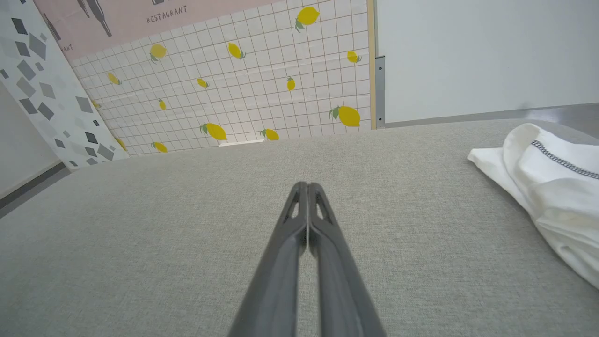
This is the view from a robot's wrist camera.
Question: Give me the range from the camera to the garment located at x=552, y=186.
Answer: 171 millimeters

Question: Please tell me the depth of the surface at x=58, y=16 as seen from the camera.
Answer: 861 millimeters

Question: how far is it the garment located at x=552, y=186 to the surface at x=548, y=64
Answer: 1088 millimeters

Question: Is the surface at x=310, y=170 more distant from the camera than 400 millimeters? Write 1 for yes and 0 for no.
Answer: 0

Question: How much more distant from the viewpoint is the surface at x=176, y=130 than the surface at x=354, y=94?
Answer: 235 millimeters

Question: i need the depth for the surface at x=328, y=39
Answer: 771 millimeters

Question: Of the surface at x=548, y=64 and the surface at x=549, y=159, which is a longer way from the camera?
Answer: The surface at x=548, y=64

